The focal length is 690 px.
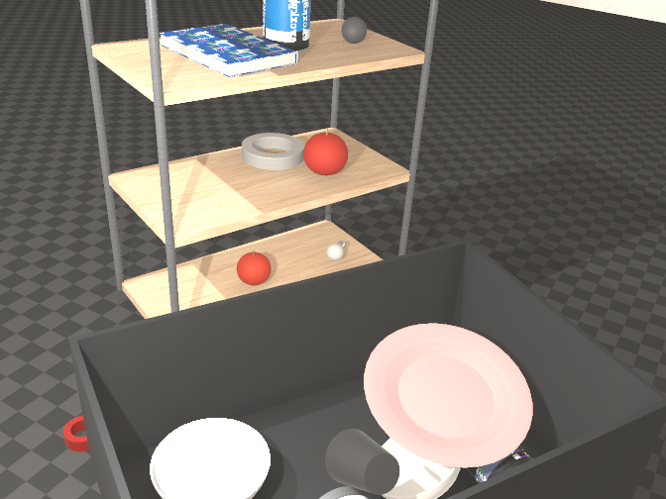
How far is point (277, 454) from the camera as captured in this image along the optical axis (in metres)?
0.98

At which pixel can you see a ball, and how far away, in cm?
[354, 30], 113.1 cm

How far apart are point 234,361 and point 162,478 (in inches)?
6.97

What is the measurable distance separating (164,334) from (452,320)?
498mm

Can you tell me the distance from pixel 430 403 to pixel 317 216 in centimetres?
71.9

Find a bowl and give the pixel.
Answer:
(210, 461)

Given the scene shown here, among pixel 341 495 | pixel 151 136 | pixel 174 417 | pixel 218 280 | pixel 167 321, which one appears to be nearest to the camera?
pixel 341 495

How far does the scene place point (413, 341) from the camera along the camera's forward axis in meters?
1.01

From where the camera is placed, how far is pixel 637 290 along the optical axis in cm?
139.0

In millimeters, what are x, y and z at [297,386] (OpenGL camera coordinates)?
(-54, -211, -1060)

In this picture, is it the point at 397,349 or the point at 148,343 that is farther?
the point at 397,349

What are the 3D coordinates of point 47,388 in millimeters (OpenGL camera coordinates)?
(-436, -213, -1070)

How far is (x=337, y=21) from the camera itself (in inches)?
50.58

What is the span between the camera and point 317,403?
1.07 metres

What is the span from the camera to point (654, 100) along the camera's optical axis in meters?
2.45

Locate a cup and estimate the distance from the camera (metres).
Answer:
(361, 462), 0.799 metres

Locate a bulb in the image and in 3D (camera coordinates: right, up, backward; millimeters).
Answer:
(336, 250), at (7, -3, -1370)

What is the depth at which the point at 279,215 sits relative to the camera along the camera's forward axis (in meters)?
1.11

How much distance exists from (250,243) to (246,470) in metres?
0.59

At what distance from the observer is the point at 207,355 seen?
94.3cm

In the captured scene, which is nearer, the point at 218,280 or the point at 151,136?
the point at 218,280
